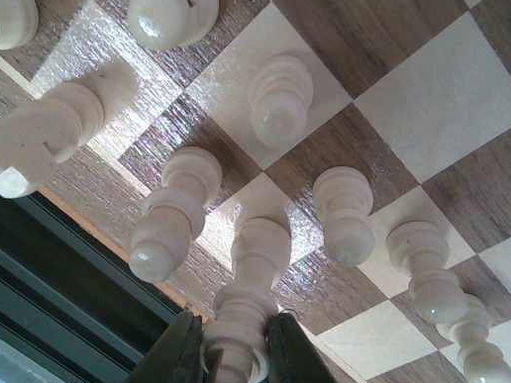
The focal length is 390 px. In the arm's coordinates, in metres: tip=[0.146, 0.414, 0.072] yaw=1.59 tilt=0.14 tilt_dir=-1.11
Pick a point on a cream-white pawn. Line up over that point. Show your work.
Cream-white pawn: pixel (171, 10)
Spot straight below the gripper: (237, 334)
Offset right in the picture ≈ -0.013 m
Offset up in the picture ≈ 0.072 m
Picture right, in the arm's axes = (cos(yaw), sin(yaw)) = (cos(1.59), sin(1.59)) = (-0.019, 1.000)
Picture up, in the arm's axes = (-sin(yaw), cos(yaw)) = (-1.000, -0.019)
Move = offset right × picture right + offset up × picture up = -0.013 × (-0.019, 1.000) + 0.072 × (-1.000, -0.019) = (-0.072, -0.014) m
Target = tip + move = (0.146, 0.414) + (-0.072, -0.014) = (0.074, 0.400) m
Length of the move = √((-0.072)² + (-0.014)²) = 0.073 m
Lined up to begin with (within 0.02 m)? 0.073 ≥ 0.02, so no
